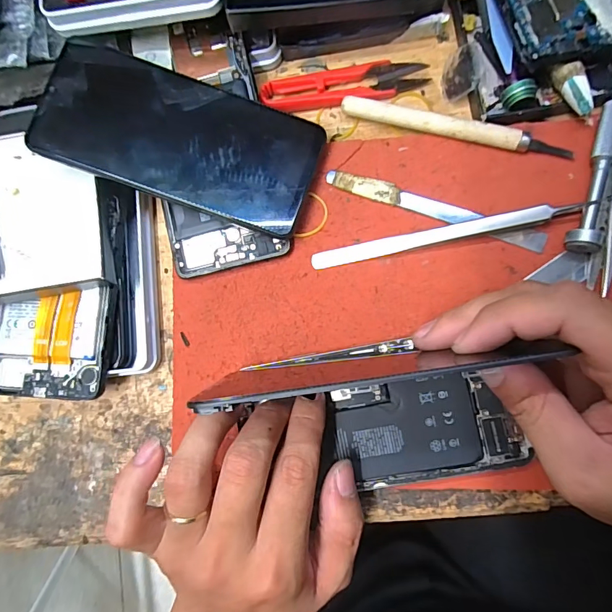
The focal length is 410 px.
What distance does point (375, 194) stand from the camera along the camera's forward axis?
0.24 meters

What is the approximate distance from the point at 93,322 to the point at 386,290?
174mm

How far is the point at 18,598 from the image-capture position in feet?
3.17

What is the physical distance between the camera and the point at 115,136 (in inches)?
8.97

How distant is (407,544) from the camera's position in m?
0.37

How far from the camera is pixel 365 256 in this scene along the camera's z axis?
24.1 cm

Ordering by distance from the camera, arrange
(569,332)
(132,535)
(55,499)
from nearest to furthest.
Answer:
1. (569,332)
2. (132,535)
3. (55,499)

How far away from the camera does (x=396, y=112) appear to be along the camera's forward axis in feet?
0.78

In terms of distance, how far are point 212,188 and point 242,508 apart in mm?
164

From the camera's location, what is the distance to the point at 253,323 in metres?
0.25

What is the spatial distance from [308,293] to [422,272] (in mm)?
68

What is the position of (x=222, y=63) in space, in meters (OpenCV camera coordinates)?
(-0.050, -0.145, 0.245)

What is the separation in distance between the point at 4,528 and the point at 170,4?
12.74 inches

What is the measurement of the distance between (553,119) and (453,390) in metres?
0.17

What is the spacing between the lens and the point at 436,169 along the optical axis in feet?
0.79

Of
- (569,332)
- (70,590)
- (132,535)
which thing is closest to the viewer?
(569,332)

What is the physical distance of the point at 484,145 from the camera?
234 mm

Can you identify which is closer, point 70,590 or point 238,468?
point 238,468

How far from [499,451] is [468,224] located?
4.91 inches

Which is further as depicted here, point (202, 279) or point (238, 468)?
point (202, 279)

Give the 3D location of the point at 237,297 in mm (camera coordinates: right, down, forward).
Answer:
(-42, -5, 249)

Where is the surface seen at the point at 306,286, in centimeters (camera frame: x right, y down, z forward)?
(0.1, -1.2, 24.4)

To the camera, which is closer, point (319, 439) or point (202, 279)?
point (319, 439)
